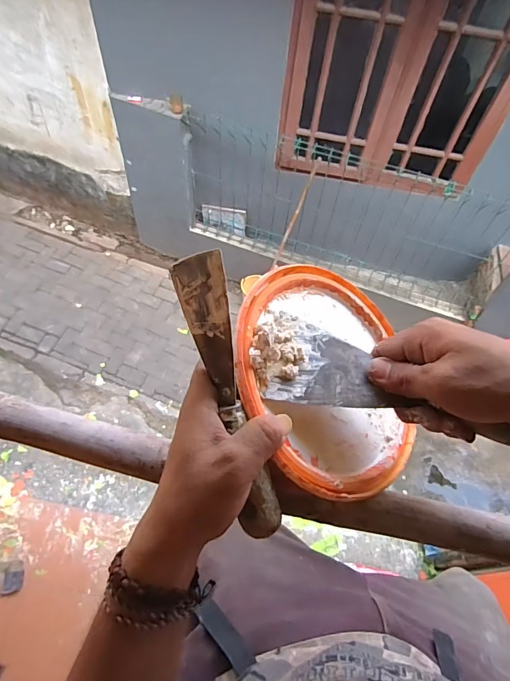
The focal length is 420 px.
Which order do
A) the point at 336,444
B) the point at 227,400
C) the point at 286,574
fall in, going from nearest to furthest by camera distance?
1. the point at 227,400
2. the point at 336,444
3. the point at 286,574

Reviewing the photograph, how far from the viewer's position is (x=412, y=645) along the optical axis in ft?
1.492

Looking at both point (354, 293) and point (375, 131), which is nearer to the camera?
point (354, 293)

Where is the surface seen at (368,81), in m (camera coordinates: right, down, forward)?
(0.611, -1.387, 2.344)

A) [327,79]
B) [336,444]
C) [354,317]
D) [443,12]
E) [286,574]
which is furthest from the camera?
[327,79]

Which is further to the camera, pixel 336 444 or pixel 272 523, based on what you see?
pixel 336 444

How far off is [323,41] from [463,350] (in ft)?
8.238

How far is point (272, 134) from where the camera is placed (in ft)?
8.419

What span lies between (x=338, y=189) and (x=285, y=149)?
1.324 feet

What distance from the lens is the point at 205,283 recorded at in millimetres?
249

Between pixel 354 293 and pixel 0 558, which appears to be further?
pixel 0 558

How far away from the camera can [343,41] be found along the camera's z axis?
7.266ft

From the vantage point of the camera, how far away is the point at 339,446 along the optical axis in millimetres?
304

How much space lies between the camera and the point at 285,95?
2.451m

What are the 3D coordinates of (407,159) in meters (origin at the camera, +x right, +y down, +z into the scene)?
(0.910, -1.075, 2.574)

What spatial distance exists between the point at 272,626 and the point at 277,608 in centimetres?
1.8

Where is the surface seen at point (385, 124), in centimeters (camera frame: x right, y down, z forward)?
(74.8, -123.1, 248.0)

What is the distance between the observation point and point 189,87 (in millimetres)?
2487

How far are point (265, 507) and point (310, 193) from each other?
2680mm

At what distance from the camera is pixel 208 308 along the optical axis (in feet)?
0.832

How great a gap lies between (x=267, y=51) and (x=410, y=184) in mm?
1054

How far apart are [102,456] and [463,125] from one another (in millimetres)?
2817

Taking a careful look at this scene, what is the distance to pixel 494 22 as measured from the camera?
208.9 centimetres
